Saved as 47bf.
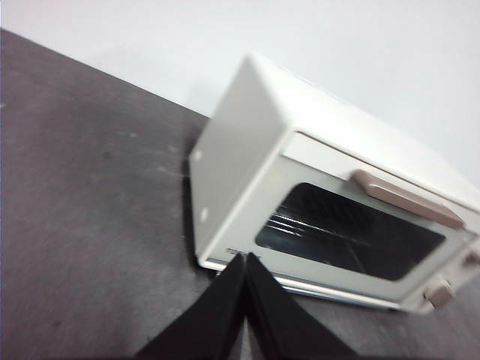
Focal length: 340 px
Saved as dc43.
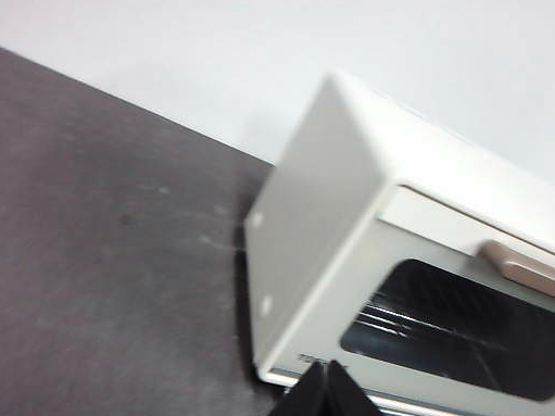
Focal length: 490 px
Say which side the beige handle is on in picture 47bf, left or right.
Right.
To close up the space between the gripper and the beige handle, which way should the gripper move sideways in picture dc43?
Right.
